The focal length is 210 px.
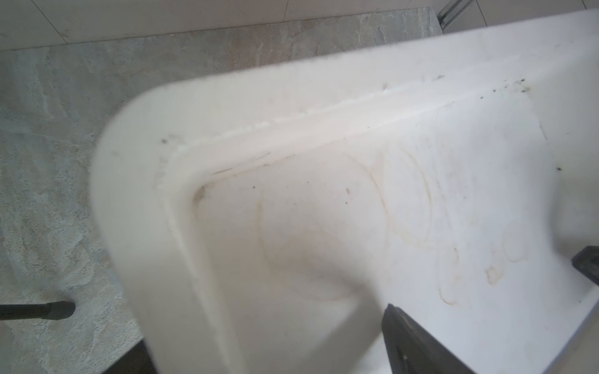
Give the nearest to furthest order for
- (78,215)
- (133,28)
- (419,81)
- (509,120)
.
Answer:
(419,81) → (509,120) → (78,215) → (133,28)

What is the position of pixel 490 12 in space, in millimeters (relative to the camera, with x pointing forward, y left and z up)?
(485, -461, 399)

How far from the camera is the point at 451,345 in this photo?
10.7 centimetres

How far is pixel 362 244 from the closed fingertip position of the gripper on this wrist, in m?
0.045

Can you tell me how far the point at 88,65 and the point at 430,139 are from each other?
0.418 metres

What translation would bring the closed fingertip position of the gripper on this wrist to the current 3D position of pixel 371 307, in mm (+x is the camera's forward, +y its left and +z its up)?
(2, -37, 2)

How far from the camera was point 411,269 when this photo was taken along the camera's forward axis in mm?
104

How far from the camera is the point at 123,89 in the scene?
0.295 m

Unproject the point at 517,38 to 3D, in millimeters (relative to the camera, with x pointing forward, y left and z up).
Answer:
(98, -106, 69)

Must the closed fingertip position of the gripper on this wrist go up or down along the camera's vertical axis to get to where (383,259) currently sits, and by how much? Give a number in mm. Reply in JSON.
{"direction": "up", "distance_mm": 22}

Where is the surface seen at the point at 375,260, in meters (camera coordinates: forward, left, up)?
(0.099, -0.040, -0.028)

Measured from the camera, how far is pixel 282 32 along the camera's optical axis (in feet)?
1.230

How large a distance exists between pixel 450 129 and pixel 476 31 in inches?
1.63

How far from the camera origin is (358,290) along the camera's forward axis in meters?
0.096

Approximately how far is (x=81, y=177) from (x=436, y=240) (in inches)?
15.10

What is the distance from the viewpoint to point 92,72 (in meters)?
0.288

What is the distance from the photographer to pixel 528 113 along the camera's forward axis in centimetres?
13.2

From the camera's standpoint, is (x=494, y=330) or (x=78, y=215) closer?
(x=494, y=330)

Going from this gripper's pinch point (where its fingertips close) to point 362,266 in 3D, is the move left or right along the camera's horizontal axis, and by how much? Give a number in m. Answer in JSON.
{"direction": "right", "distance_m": 0.033}

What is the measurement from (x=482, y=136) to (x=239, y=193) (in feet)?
0.460

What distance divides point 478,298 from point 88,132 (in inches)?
16.79

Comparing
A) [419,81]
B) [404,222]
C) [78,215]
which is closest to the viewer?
[419,81]

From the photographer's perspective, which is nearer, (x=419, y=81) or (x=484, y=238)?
(x=419, y=81)

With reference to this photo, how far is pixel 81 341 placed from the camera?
0.248m

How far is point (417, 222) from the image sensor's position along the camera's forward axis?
106 mm

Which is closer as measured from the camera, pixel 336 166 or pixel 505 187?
pixel 336 166

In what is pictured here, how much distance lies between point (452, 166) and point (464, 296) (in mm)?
65
